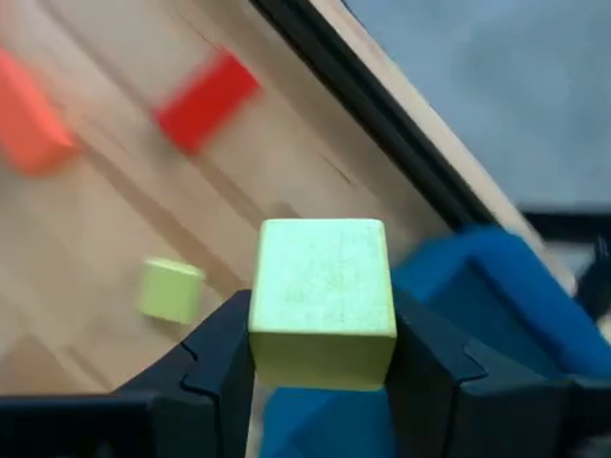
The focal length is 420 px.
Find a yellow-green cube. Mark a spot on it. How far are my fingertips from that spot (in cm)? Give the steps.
Where the fingertips would meet: at (311, 306), depth ≈ 10.9 cm
Yellow-green cube: at (323, 300), depth ≈ 8.3 cm
Forward = object depth − fingertip depth = 8.3 − 10.9 = -2.6 cm
Right of the fingertips ≈ 0.0 cm
Down from the fingertips ≈ -0.6 cm
Straight-line distance = √(forward² + right² + down²) = √((-2.6)² + 0.0² + (-0.6)²) = 2.7 cm
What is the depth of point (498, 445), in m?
0.051
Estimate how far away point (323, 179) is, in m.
0.275
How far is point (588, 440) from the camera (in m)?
0.038
